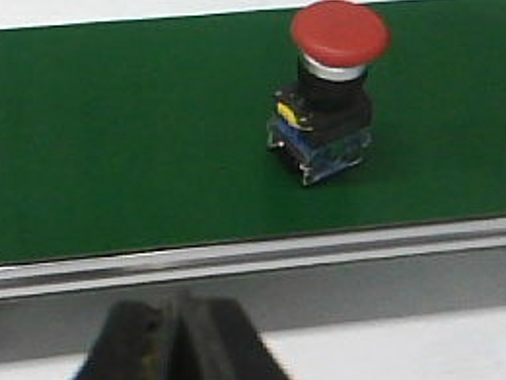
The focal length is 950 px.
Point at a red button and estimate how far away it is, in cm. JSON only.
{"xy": [339, 32], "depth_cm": 37.2}
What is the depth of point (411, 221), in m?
0.404
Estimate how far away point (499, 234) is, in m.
0.415
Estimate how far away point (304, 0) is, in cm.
62.0
